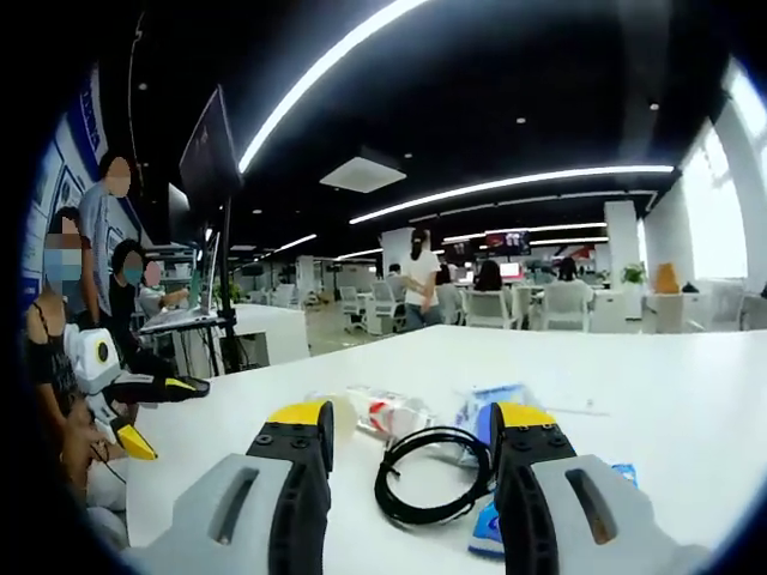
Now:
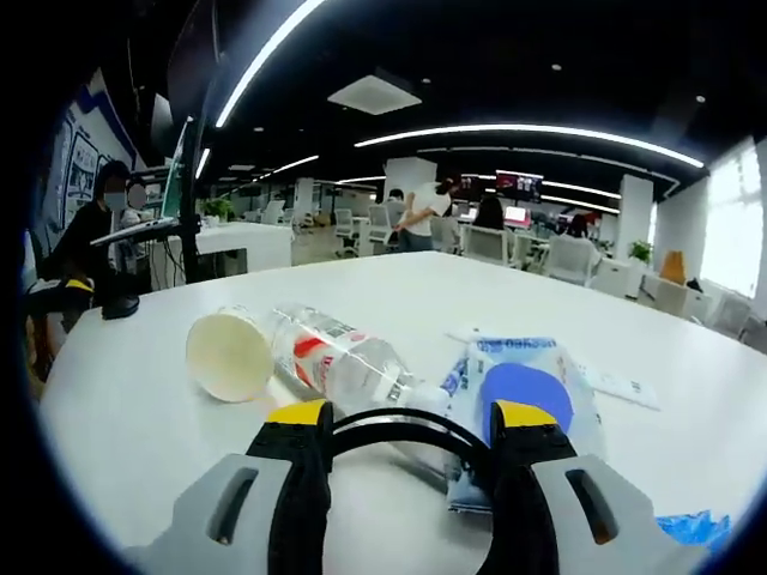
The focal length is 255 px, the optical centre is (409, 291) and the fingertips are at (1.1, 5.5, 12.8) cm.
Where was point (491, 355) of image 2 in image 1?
[483, 400]
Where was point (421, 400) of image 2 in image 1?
[441, 422]
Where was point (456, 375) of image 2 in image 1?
[461, 414]
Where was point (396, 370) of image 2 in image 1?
[426, 412]
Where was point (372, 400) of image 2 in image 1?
[417, 428]
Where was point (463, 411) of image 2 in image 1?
[466, 429]
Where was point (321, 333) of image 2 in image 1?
[383, 400]
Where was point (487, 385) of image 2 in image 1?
[481, 415]
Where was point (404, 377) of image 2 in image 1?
[432, 415]
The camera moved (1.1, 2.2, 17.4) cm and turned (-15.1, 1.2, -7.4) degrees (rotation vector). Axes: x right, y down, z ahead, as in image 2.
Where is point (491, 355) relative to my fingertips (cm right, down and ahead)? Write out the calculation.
Match in image 1: (483, 400)
Lens distortion: too large to triangulate
Depth ~ 25.1 cm
Right of the camera ~ 8.6 cm
Down from the camera ~ 6.7 cm
From the fingertips = (right, down, depth) - fingertips = (8.6, 6.7, 25.1) - (1.1, 5.5, 12.8) = (7.5, 1.2, 12.3) cm
Between the fingers? no
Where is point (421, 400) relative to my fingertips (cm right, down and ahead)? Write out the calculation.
Match in image 1: (441, 422)
Lens distortion: too large to triangulate
Depth ~ 14.5 cm
Right of the camera ~ 0.7 cm
Down from the camera ~ 6.7 cm
From the fingertips = (right, down, depth) - fingertips = (0.7, 6.7, 14.5) - (1.1, 5.5, 12.8) = (-0.4, 1.2, 1.7) cm
Between the fingers? no
